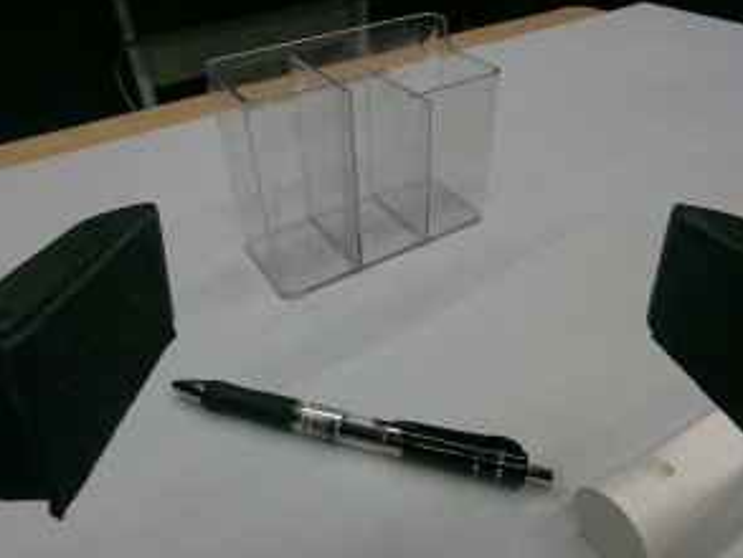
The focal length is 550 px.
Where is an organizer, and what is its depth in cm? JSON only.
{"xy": [356, 150], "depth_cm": 24.7}
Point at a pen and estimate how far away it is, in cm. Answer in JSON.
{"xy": [363, 429], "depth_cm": 20.4}
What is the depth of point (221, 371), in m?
0.241
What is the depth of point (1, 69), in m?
1.647
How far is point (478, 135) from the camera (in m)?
0.282
